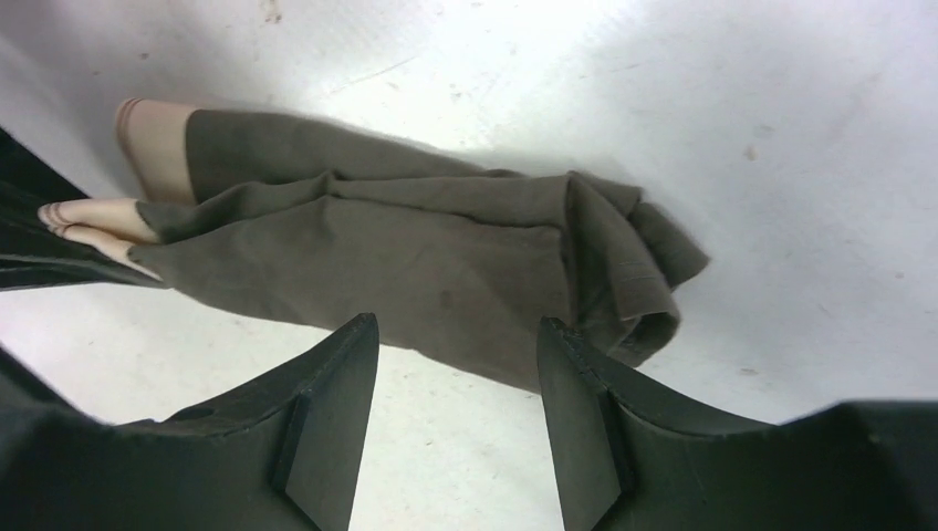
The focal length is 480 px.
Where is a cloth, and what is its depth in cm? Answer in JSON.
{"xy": [343, 224], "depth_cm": 20.0}
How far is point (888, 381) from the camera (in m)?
0.173
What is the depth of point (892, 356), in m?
0.170
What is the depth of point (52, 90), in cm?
23.7
